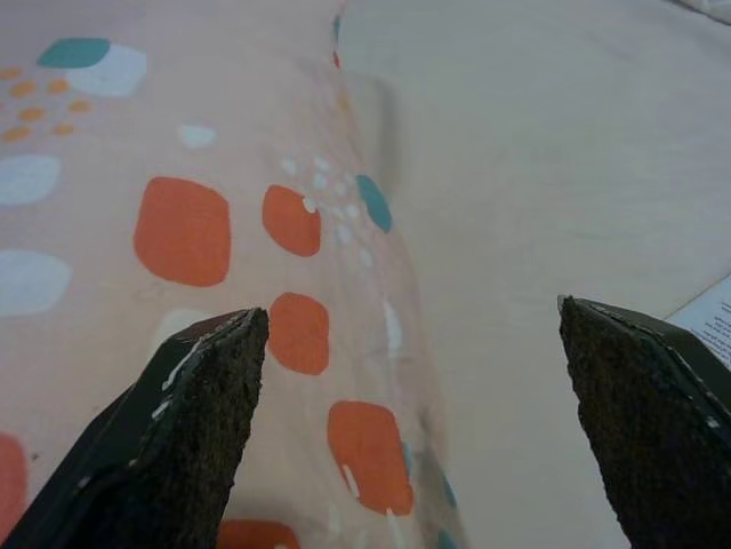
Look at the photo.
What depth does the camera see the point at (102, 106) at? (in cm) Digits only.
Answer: 13.9
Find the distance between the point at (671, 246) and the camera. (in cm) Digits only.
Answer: 31.9
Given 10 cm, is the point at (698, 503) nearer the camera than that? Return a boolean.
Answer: True
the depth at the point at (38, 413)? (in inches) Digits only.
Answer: 3.3
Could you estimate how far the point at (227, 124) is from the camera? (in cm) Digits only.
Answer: 15.8
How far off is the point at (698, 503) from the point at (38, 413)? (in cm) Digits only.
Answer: 10.7
